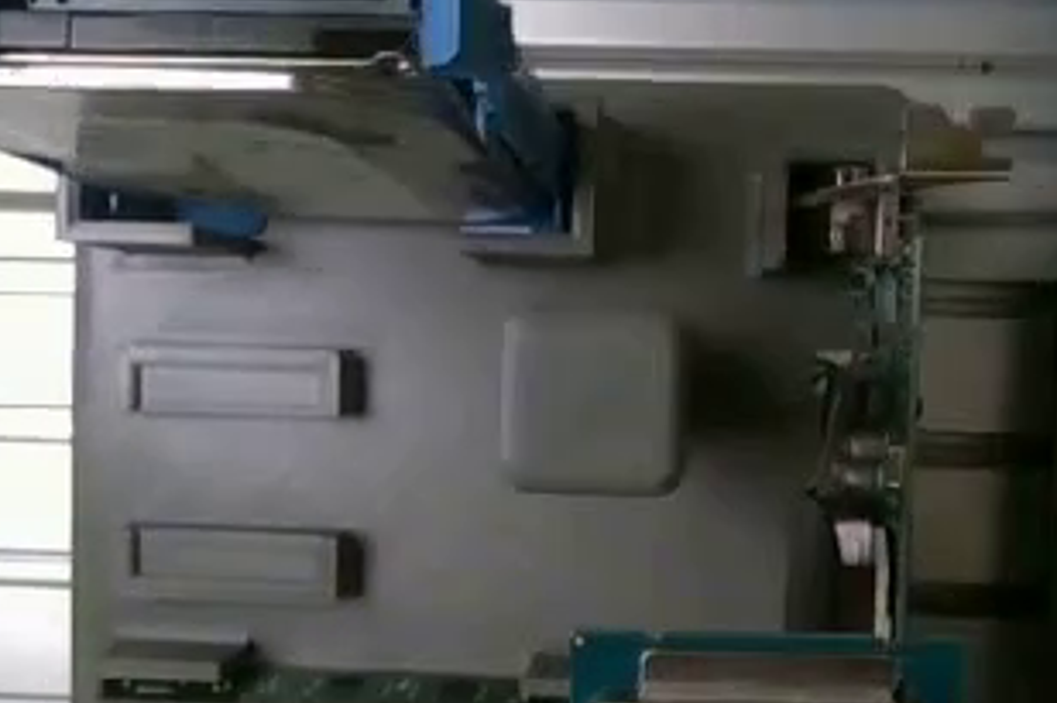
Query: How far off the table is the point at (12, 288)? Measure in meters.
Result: Around 0.000 m.
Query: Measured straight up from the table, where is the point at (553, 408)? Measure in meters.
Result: Around 0.135 m.
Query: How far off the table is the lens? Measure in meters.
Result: Around 0.342 m.
